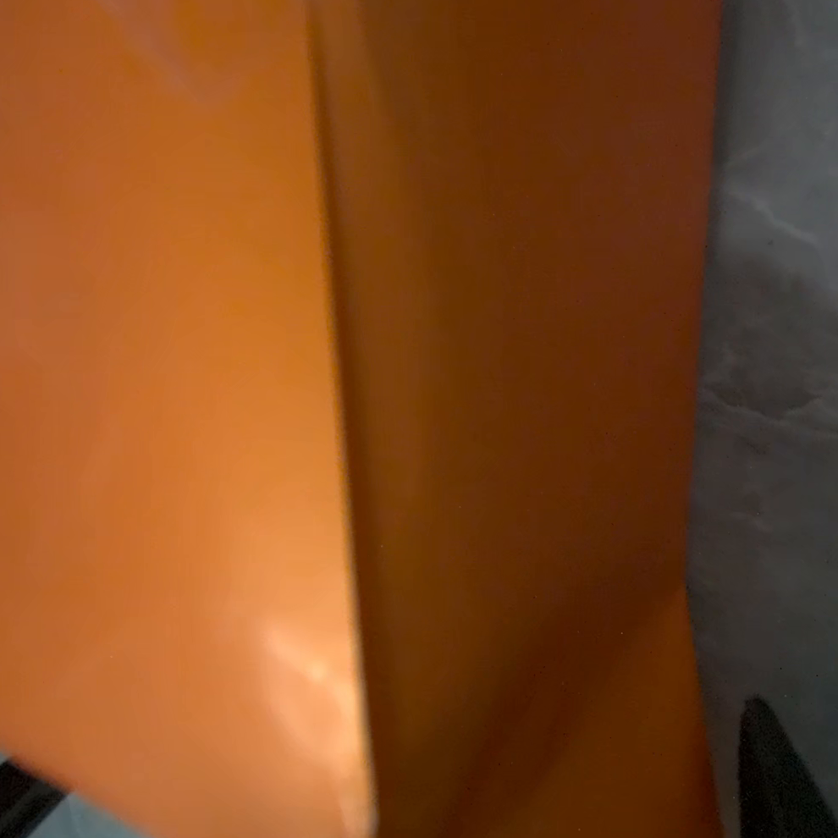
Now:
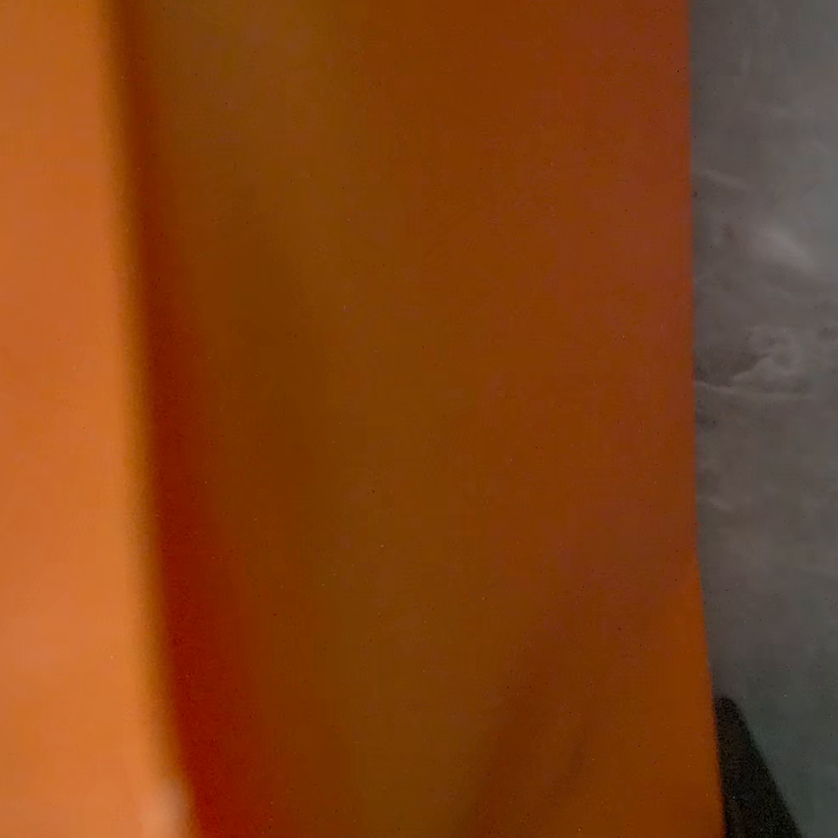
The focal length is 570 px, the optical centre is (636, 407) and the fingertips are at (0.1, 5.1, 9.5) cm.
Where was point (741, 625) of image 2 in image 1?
[769, 637]
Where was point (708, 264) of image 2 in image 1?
[770, 308]
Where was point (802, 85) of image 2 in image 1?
out of view
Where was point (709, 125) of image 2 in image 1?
[789, 183]
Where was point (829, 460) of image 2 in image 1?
out of view
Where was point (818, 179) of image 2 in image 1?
out of view
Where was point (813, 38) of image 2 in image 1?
out of view
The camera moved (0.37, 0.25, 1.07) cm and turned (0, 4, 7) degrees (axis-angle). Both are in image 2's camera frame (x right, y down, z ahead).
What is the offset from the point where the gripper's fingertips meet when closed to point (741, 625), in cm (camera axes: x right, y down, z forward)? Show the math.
Match in image 1: (769, 637)
Lens distortion: small, but non-square pixels can throw off triangulation
Estimated depth ≈ 9.5 cm
Right of the camera ≈ 1.8 cm
Down from the camera ≈ 3.4 cm
Offset = (right, down, depth) − fingertips = (1.8, 3.4, 9.5) − (0.1, 5.1, 9.5) = (1.7, -1.7, 0.0) cm
Between the fingers? maybe
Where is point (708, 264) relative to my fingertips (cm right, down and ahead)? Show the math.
Match in image 1: (770, 308)
Lens distortion: small, but non-square pixels can throw off triangulation
Estimated depth ≈ 9.3 cm
Right of the camera = (x − centre x) × depth / focal length = (708 − 636) × 9.3 / 570 = 1.2 cm
Down from the camera = (y − centre y) × depth / focal length = (264 − 407) × 9.3 / 570 = -2.3 cm
Offset = (right, down, depth) − fingertips = (1.2, -2.3, 9.3) − (0.1, 5.1, 9.5) = (1.1, -7.4, -0.2) cm
Between the fingers? no
